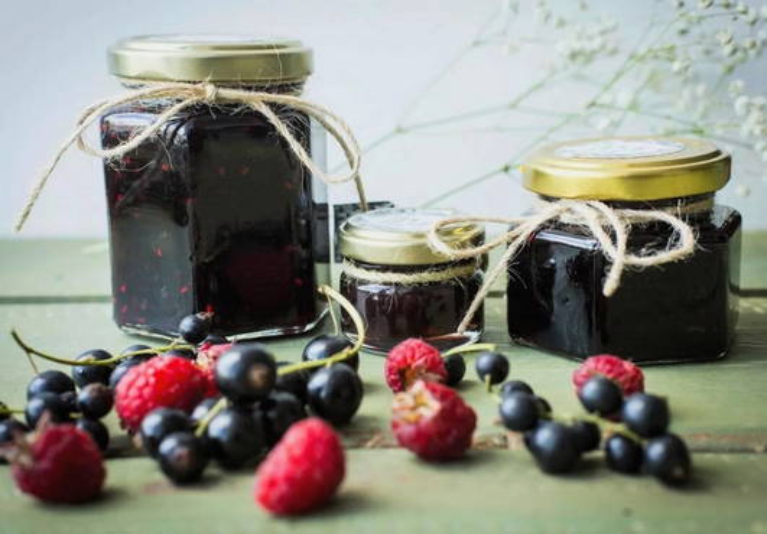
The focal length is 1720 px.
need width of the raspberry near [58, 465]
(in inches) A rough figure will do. 1
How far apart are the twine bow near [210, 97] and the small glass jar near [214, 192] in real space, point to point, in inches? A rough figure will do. 1
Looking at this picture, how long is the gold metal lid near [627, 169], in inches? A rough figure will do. 2
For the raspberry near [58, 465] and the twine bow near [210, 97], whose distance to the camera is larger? twine bow
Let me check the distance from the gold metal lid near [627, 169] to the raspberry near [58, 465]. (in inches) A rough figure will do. 7
